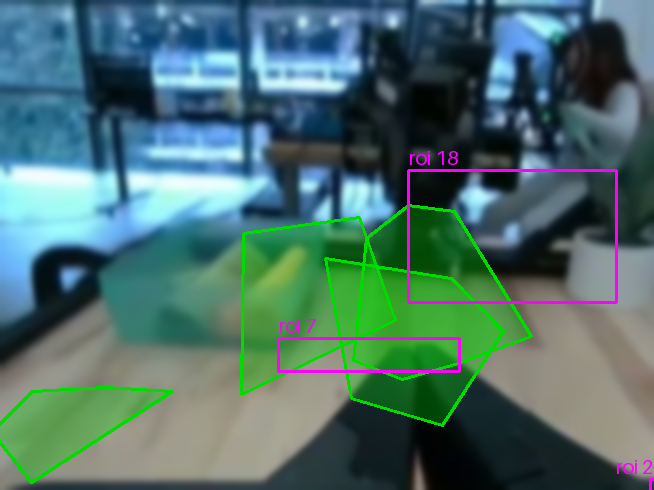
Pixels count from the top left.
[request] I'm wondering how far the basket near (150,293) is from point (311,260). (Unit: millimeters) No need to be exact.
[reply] 184 mm
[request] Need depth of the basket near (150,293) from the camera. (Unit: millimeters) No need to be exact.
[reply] 523 mm
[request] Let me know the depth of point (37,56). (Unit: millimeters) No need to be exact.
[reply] 3816 mm
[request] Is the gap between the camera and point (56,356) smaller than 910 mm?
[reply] Yes
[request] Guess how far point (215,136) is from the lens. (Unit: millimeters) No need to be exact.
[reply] 3723 mm
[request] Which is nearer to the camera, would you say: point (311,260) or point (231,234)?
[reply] Point (311,260)
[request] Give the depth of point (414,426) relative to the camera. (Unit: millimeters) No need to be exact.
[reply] 75 mm
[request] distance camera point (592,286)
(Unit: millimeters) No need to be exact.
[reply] 642 mm
